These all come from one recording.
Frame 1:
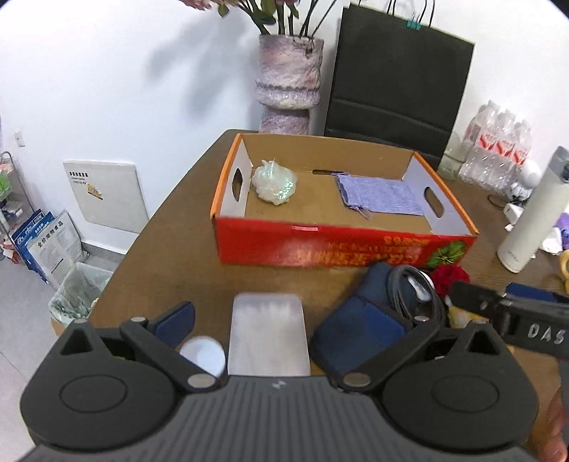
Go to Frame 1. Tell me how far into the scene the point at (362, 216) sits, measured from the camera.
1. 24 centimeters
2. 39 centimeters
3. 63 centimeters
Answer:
2. 39 centimeters
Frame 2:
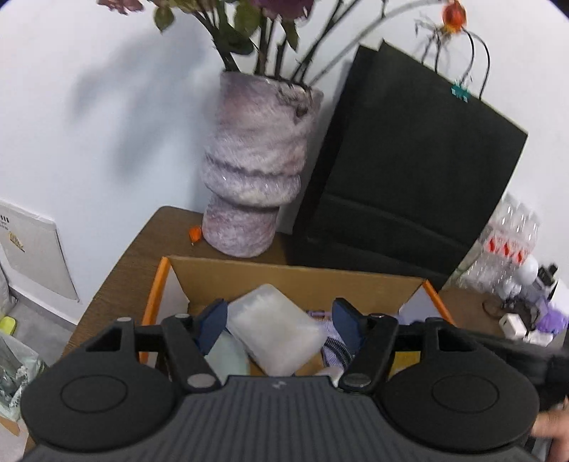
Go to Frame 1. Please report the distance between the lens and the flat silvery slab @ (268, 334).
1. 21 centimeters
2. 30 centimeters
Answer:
1. 21 centimeters
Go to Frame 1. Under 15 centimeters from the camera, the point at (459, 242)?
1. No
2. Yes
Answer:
1. No
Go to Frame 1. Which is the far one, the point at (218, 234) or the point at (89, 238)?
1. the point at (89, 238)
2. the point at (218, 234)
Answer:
1. the point at (89, 238)
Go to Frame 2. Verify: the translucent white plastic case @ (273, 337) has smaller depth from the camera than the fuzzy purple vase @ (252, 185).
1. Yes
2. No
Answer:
1. Yes
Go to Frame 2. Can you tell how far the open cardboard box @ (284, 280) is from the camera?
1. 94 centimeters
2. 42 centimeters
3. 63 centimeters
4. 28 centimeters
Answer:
4. 28 centimeters
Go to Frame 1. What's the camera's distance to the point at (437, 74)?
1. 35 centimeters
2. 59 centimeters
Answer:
1. 35 centimeters
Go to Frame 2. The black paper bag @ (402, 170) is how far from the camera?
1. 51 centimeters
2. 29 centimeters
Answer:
2. 29 centimeters
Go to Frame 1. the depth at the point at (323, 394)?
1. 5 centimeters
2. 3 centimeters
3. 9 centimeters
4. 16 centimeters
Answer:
1. 5 centimeters
